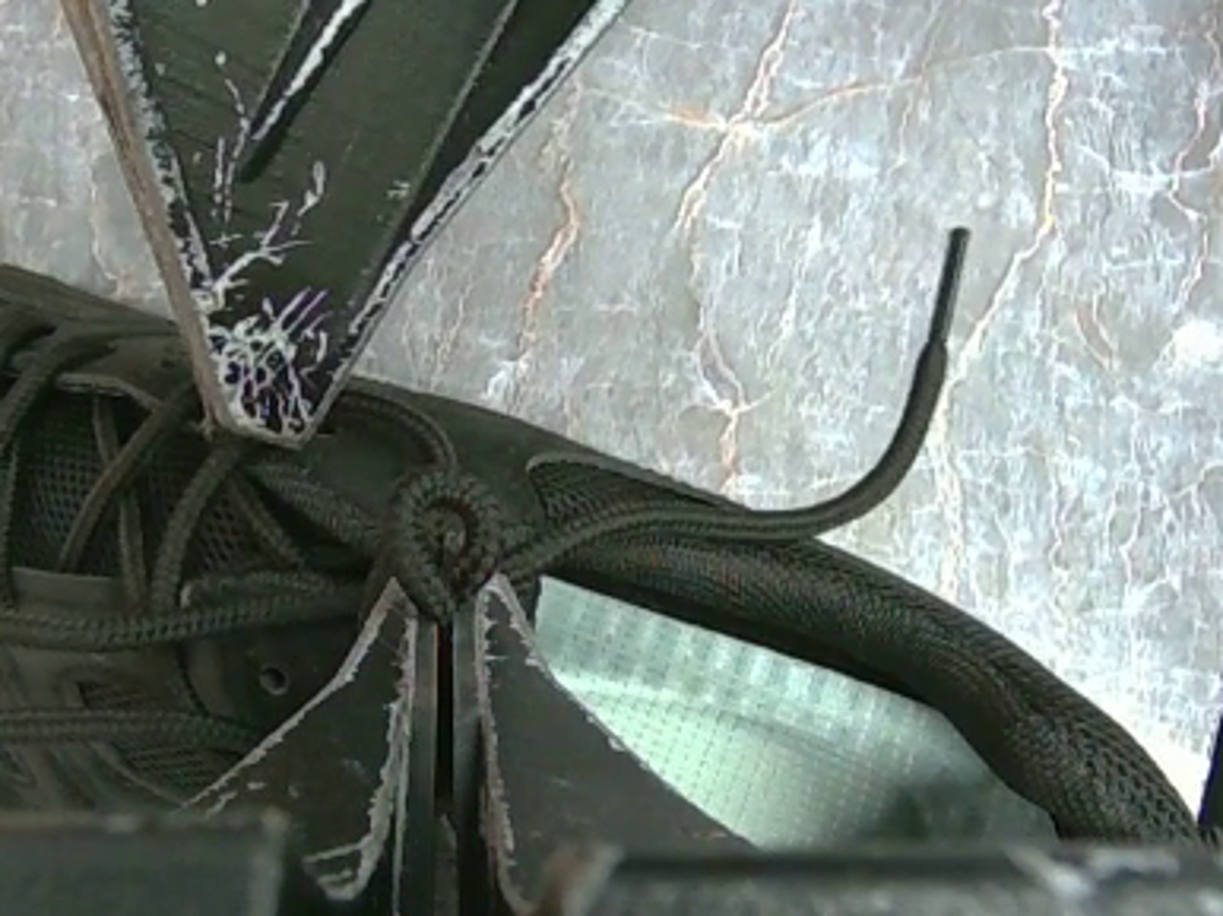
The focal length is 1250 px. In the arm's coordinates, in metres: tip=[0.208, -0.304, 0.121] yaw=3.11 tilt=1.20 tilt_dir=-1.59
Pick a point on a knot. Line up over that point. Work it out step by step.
Knot: at (441, 537)
Spot straight below the gripper: (472, 708)
Error right in the image ≈ -0.001 m
Error up in the image ≈ 0.008 m
Image right, in the arm's axes = (cos(yaw), sin(yaw)) = (cos(3.11), sin(3.11)) = (-1.000, 0.032)
Image up, in the arm's axes = (-sin(yaw), cos(yaw)) = (-0.032, -1.000)
Move = error right × image right + error up × image up = -0.001 × (-1.000, 0.032) + 0.008 × (-0.032, -1.000) = (0.001, -0.008) m
New position = tip + move = (0.208, -0.304) + (0.001, -0.008) = (0.209, -0.312) m
Length of the move = √(0.001² + (-0.008)²) = 0.008 m
Lined up before moving (within 0.02 m)? 0.008 < 0.02, so yes
